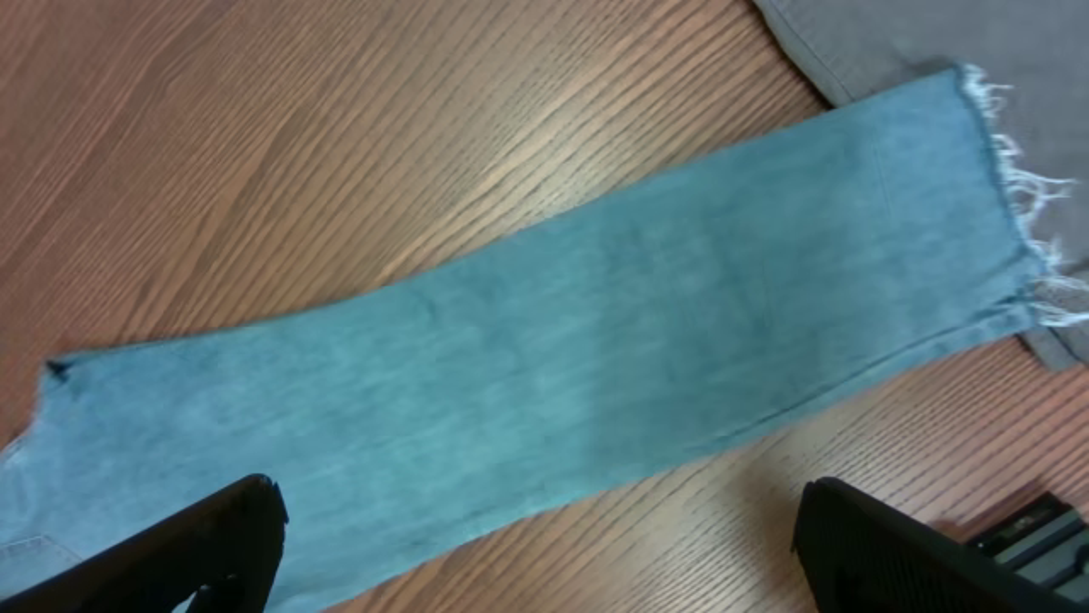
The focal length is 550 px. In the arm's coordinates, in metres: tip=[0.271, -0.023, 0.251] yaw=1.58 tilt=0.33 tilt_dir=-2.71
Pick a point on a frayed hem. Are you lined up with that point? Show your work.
Frayed hem: pixel (1033, 189)
Going straight down, the gripper lands at: (599, 308)
Gap right in the picture ≈ 0.228 m
Gap up in the picture ≈ 0.071 m
Picture right, in the arm's axes = (cos(yaw), sin(yaw)) = (cos(1.58), sin(1.58)) = (-0.009, 1.000)
Picture up, in the arm's axes = (-sin(yaw), cos(yaw)) = (-1.000, -0.009)
Move = gap right * picture right + gap up * picture up = 0.228 * (-0.009, 1.000) + 0.071 * (-1.000, -0.009) = (-0.073, 0.227) m
Target = tip + move = (0.271, -0.023) + (-0.073, 0.227) = (0.198, 0.204) m
Length of the move = sqrt((-0.073)^2 + 0.227^2) = 0.238 m
Lined up (within 0.02 m)? 0.238 >= 0.02, so no
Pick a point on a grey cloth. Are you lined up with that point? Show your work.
Grey cloth: pixel (863, 45)
Going straight down, the gripper lands at: (599, 308)
Gap right in the picture ≈ 0.138 m
Gap up in the picture ≈ 0.148 m
Picture right, in the arm's axes = (cos(yaw), sin(yaw)) = (cos(1.58), sin(1.58)) = (-0.009, 1.000)
Picture up, in the arm's axes = (-sin(yaw), cos(yaw)) = (-1.000, -0.009)
Move = gap right * picture right + gap up * picture up = 0.138 * (-0.009, 1.000) + 0.148 * (-1.000, -0.009) = (-0.149, 0.137) m
Target = tip + move = (0.271, -0.023) + (-0.149, 0.137) = (0.122, 0.114) m
Length of the move = sqrt((-0.149)^2 + 0.137^2) = 0.202 m
Lined up (within 0.02 m)? 0.202 >= 0.02, so no
